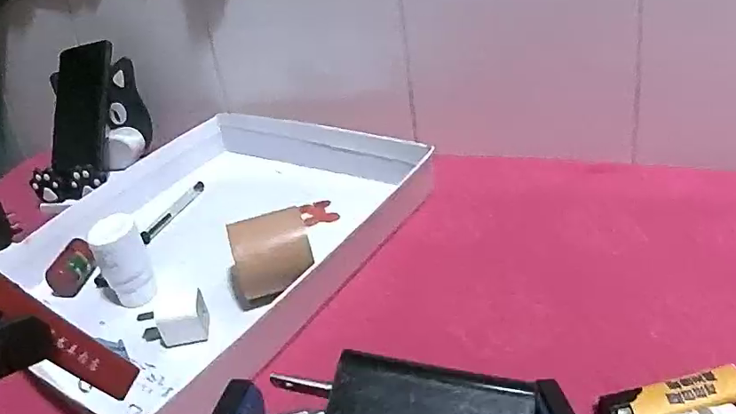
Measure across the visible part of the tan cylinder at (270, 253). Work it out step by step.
Actual size ≈ 4.8 cm
Edges: (234, 264), (309, 243)
Size in pixels = √((309 − 234)² + (264 − 243)²) = 78 px
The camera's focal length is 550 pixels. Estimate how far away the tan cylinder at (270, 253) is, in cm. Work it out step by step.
Distance = focal length × actual size ÷ size in pixels = 550 × 4.8 ÷ 78 = 33.8 cm
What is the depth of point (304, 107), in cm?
50.5
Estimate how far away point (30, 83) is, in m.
0.59
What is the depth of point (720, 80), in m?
0.37
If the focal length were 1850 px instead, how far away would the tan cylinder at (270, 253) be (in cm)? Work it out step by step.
Distance = focal length × actual size ÷ size in pixels = 1850 × 4.8 ÷ 78 = 113.8 cm
